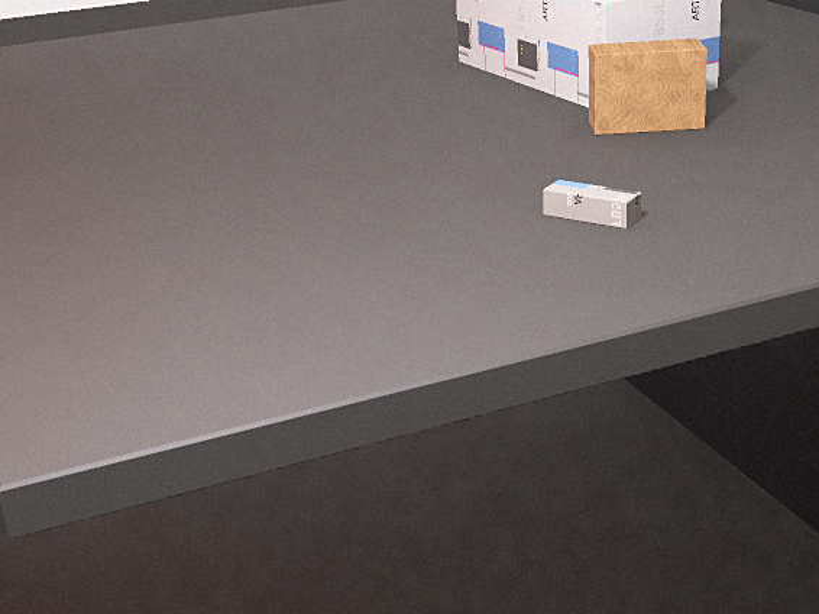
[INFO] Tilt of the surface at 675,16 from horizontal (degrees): 90
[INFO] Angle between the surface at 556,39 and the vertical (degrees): 0
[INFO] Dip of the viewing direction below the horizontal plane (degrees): 24
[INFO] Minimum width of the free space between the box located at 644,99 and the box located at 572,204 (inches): 7
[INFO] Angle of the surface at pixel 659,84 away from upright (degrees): 0
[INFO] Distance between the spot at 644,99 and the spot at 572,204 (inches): 8
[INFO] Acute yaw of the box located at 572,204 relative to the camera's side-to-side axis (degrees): 35
